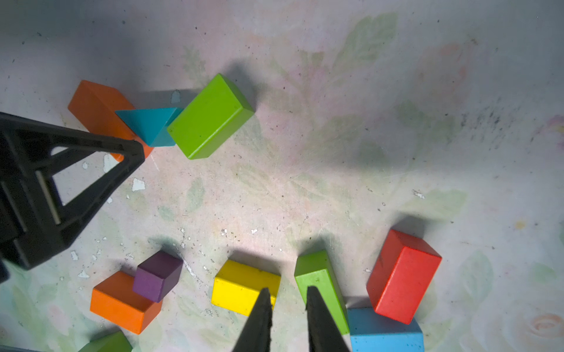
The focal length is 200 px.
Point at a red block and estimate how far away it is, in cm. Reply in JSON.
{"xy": [408, 262], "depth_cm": 15.0}
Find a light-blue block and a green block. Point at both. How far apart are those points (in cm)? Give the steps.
Light-blue block: pixel (377, 333), depth ≈ 16.8 cm
Green block: pixel (220, 110), depth ≈ 14.8 cm
Difference in the image plane ≈ 21.1 cm
Depth difference = 16.8 − 14.8 = 2.0 cm
Total distance = √(difference in the image plane² + depth difference²) = √(21.1² + 2.0²) = 21.2 cm
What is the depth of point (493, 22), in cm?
14.0
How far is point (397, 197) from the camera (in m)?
0.17
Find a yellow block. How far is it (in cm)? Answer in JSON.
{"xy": [239, 281], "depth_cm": 18.1}
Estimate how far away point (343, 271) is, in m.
0.19
